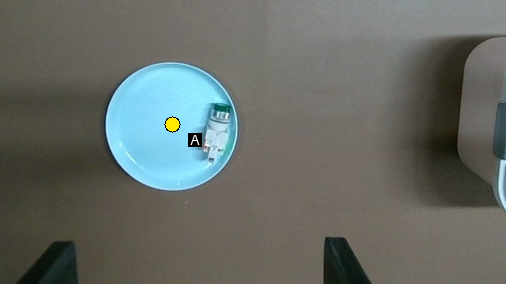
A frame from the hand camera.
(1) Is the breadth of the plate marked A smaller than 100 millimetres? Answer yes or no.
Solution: no
